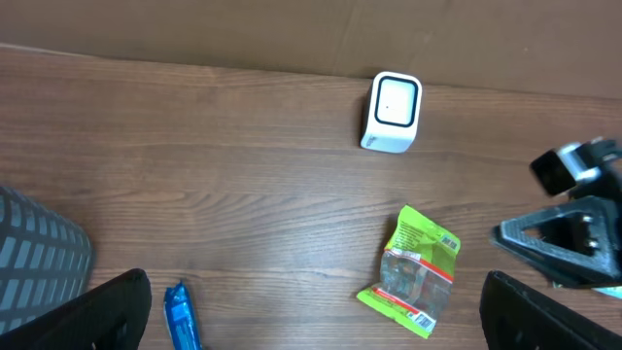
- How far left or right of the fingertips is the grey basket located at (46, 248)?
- Left by 11.2 in.
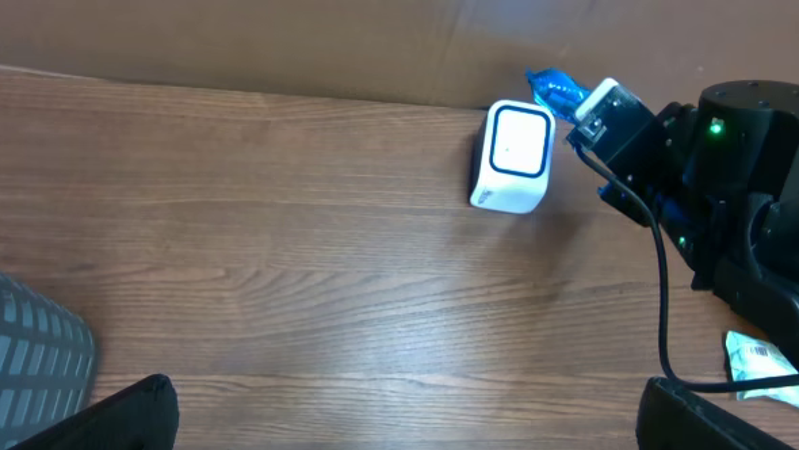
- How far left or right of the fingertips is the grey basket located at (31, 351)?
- Left by 11.2 in.
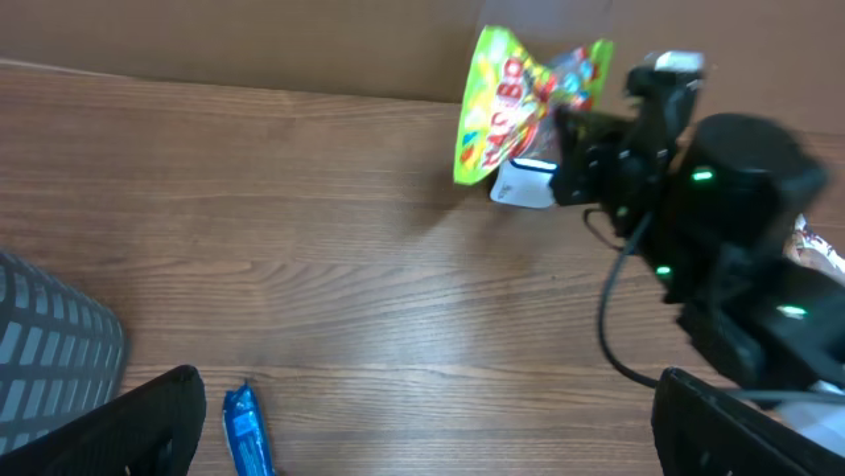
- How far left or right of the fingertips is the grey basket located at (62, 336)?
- Left by 11.2 in.
